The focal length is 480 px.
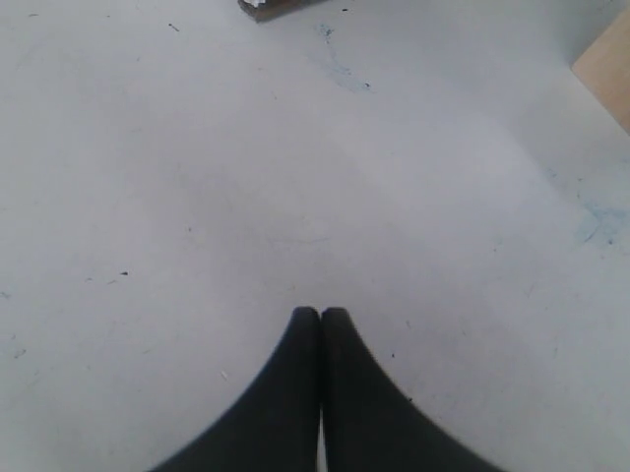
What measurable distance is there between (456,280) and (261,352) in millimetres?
80

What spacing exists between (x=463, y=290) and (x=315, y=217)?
6.3 cm

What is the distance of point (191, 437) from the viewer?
5.68 inches

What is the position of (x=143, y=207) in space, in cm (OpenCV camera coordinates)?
(-6.1, -0.2, 17.5)

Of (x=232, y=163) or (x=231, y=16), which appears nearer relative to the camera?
(x=232, y=163)

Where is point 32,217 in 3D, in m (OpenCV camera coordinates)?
(-0.095, 0.001, 0.165)

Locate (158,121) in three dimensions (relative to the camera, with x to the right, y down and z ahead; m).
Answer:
(-0.061, -0.037, 0.194)

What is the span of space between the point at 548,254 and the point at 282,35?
0.154 meters

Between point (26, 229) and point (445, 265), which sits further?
point (445, 265)

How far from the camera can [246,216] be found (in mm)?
182

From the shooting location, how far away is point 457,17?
0.263 meters

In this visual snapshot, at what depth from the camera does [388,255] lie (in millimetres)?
187

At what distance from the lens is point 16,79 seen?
190 mm

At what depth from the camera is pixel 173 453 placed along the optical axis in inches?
5.57

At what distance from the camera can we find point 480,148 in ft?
0.729

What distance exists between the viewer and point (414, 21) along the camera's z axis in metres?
0.255

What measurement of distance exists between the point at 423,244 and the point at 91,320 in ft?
0.400

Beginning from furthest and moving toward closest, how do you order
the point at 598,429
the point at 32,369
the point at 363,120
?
the point at 363,120
the point at 598,429
the point at 32,369

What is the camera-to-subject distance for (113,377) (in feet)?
0.485

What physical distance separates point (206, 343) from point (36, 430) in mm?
51

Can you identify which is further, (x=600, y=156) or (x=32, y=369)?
(x=600, y=156)

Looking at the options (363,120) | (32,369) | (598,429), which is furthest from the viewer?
(363,120)
